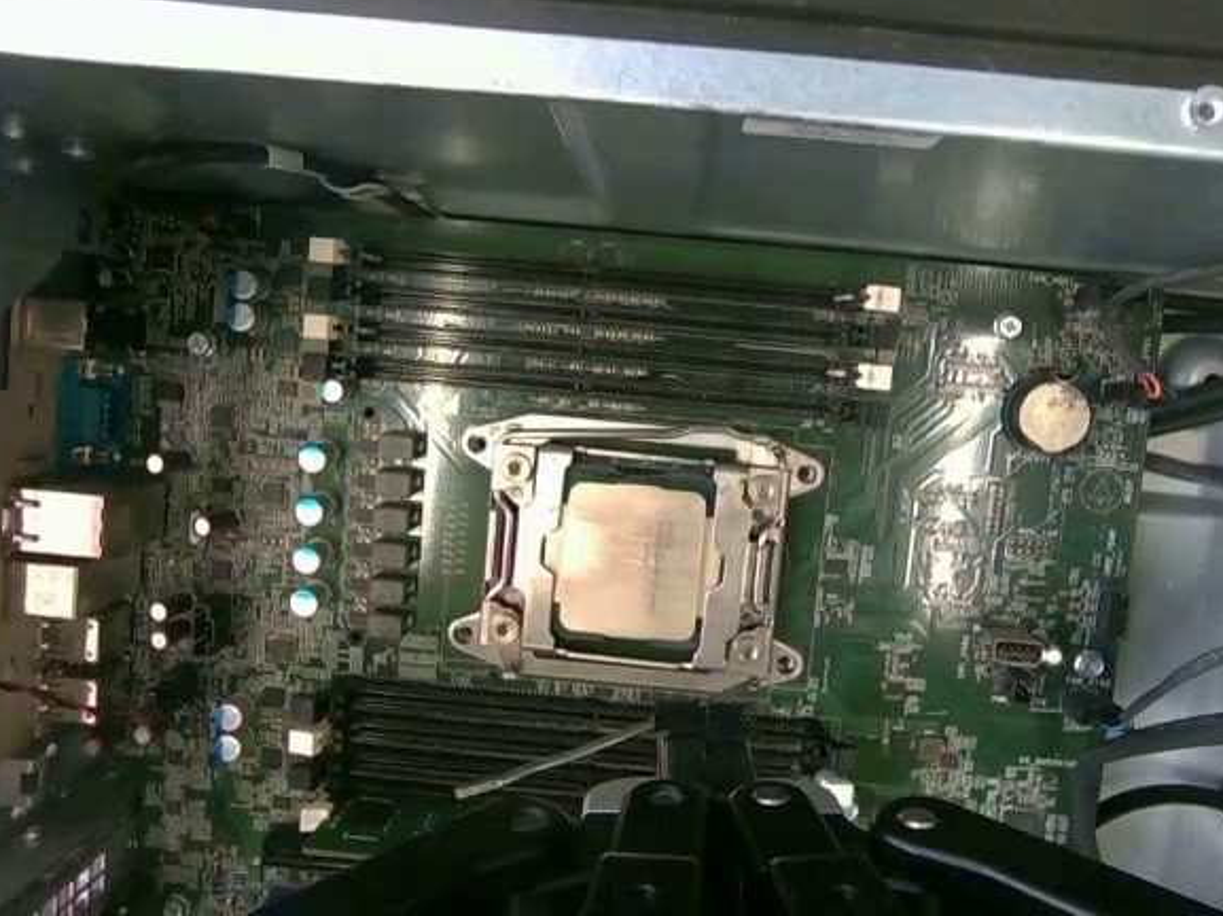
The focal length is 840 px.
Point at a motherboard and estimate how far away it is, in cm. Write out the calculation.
Position in the image: (507, 486)
Edge pixels: (143, 561), (1128, 561)
Size in the image = 1128 − 143 = 985 px
Physical size ≈ 29.1 cm
Distance from the camera = focal length × physical size / size in the image = 840 × 29.1 / 985 = 24.8 cm
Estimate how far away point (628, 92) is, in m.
0.088
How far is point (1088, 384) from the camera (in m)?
0.239
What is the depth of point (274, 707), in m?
0.250
